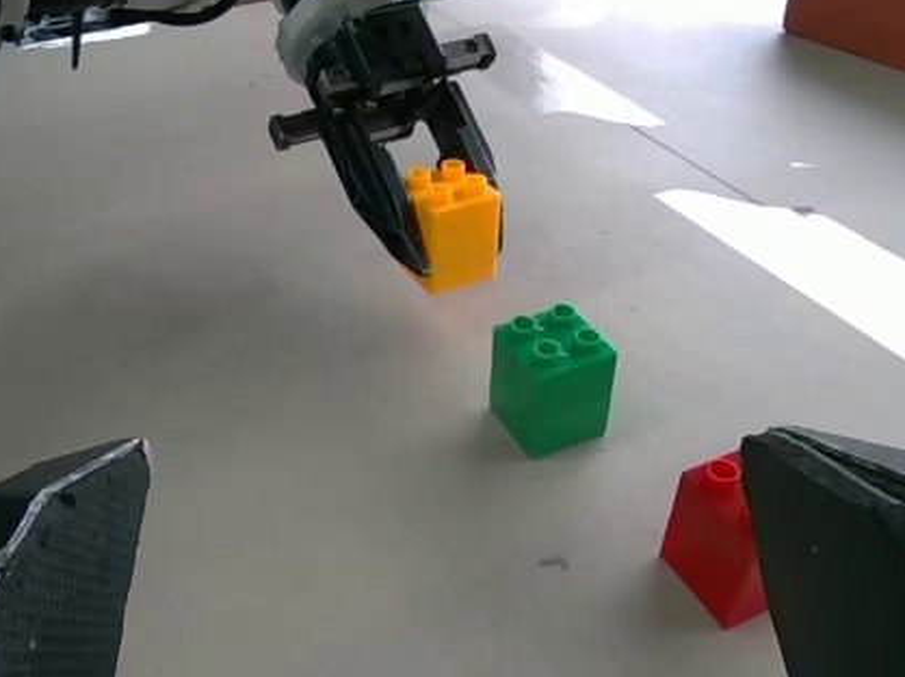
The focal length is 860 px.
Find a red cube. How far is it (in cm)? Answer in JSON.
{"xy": [706, 546], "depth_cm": 22.8}
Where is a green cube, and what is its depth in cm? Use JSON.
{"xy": [553, 366], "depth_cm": 26.6}
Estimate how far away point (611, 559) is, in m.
0.248
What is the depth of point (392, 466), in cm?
28.2
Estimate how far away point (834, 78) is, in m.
0.522
